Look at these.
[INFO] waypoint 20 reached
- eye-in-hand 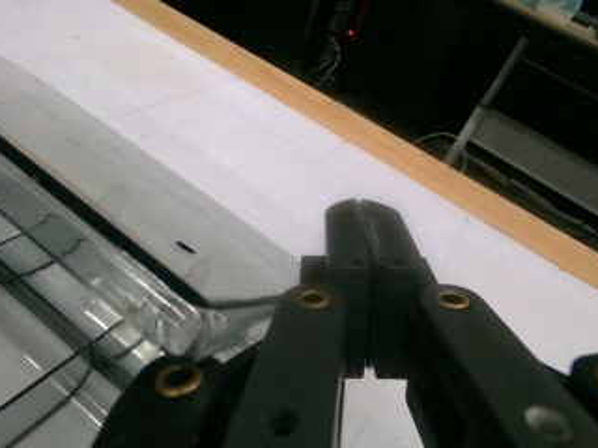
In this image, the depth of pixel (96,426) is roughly 14.8 centimeters.
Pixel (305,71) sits 176.3 centimeters from the camera.
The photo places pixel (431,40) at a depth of 145.3 centimeters.
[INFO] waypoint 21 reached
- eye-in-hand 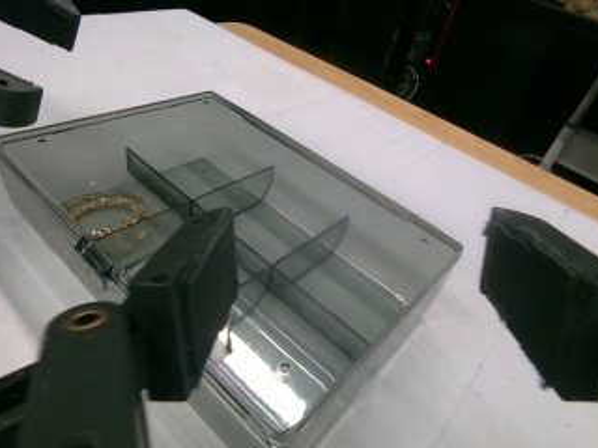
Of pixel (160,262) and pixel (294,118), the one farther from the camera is pixel (294,118).
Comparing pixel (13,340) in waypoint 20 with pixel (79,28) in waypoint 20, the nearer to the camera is pixel (13,340) in waypoint 20.
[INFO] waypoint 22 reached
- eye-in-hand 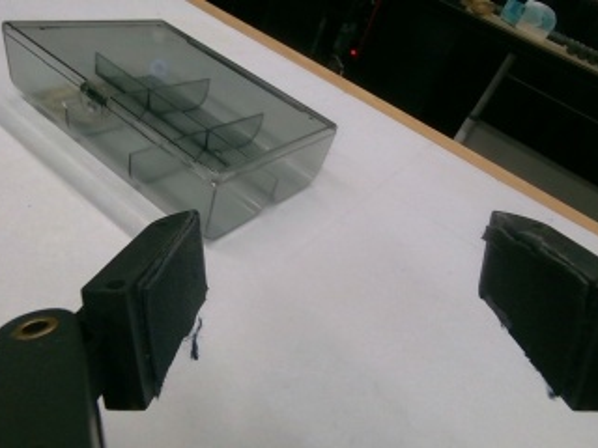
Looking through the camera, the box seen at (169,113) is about 31.4 centimeters away.
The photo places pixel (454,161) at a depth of 42.4 centimeters.
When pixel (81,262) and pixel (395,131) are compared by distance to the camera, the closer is pixel (81,262).
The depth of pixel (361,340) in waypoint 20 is 8.3 centimeters.
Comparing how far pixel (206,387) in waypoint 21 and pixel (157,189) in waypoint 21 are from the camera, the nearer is pixel (206,387) in waypoint 21.
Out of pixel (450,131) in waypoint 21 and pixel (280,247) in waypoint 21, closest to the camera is pixel (280,247) in waypoint 21.
